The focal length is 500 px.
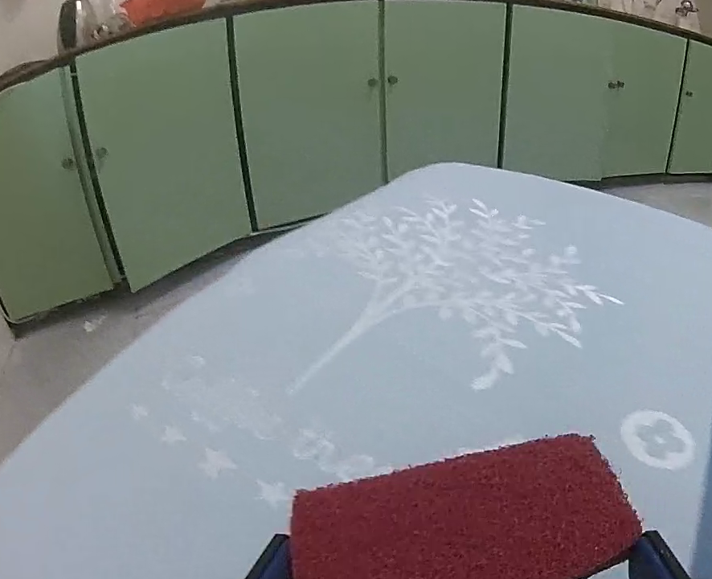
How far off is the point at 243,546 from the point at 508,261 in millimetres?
218

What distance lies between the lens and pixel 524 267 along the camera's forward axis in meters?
0.282

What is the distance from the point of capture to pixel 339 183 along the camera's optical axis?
1546mm

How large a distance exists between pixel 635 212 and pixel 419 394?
0.268m

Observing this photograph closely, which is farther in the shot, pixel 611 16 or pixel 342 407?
pixel 611 16

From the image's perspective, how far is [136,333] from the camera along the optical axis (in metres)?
1.236

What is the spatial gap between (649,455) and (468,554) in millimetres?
109

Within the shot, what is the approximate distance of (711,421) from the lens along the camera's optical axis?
0.537 ft

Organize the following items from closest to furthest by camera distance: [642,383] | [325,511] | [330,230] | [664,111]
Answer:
[325,511], [642,383], [330,230], [664,111]

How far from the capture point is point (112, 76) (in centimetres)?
108.2

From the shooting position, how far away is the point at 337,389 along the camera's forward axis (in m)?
0.208

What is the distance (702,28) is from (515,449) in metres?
3.200

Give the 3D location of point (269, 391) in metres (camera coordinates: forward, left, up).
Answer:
(0.213, 0.039, -0.043)

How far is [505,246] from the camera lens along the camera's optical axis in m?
0.305

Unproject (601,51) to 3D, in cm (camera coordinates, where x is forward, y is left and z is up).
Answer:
(152.5, -82.6, 94.2)

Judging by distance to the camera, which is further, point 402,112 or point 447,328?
point 402,112

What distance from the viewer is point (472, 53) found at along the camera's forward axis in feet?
4.724

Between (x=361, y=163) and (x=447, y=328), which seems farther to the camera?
(x=361, y=163)

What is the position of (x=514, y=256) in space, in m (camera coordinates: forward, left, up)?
(0.293, -0.096, 0.023)

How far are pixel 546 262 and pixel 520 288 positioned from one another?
0.120 feet

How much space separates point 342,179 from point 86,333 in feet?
2.928

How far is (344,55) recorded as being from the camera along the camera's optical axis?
1.346 m

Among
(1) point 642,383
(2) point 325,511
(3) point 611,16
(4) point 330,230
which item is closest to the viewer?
(2) point 325,511
